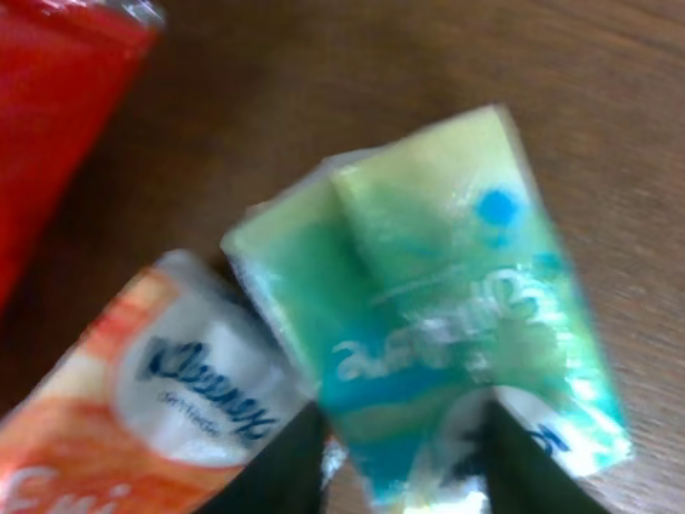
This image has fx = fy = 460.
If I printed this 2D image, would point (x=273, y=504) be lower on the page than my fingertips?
Yes.
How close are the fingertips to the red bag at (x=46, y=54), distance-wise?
The red bag sits 3.7 inches from the gripper's fingertips.
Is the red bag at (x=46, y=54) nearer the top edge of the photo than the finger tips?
Yes.
